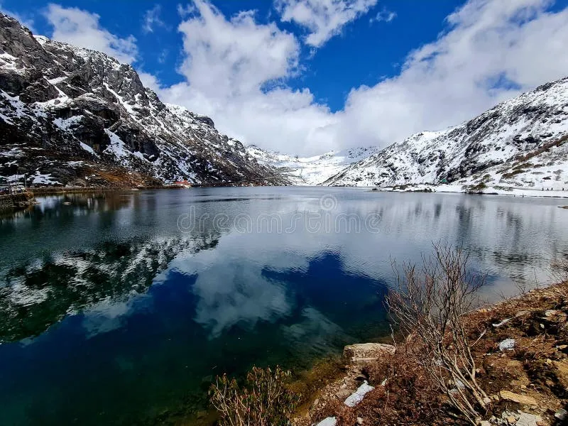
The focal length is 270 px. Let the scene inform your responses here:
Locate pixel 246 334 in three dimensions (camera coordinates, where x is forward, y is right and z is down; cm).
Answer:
(1836, -258, 822)

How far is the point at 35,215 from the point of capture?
64.4 metres

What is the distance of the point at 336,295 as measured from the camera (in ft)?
78.5

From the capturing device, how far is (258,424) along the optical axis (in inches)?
291

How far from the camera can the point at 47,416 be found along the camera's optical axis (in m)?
12.0

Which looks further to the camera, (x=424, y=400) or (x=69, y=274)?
(x=69, y=274)

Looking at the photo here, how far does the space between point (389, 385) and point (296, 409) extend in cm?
400

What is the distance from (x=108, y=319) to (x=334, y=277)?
20.1 m

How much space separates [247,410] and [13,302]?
84.4 ft

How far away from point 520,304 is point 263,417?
57.8ft

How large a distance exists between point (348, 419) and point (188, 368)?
9.26m

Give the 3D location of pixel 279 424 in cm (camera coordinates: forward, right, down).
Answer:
(780, -13, 611)

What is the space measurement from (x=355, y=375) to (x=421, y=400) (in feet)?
14.3

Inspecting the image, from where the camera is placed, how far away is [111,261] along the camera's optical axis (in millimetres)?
32250

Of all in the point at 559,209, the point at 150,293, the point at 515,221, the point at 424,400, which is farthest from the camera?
the point at 559,209

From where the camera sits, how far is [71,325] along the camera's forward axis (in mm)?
19391

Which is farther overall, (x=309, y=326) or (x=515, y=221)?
(x=515, y=221)

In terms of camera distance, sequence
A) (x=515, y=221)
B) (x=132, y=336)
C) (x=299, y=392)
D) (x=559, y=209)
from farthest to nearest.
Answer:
(x=559, y=209) → (x=515, y=221) → (x=132, y=336) → (x=299, y=392)

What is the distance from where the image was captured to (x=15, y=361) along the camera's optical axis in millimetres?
15562

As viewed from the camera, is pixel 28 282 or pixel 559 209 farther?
pixel 559 209

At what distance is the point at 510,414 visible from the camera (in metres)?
6.97

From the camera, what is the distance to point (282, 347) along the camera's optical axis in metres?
16.7

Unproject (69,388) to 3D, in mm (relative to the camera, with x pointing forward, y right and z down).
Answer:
(13594, -10763, 8800)
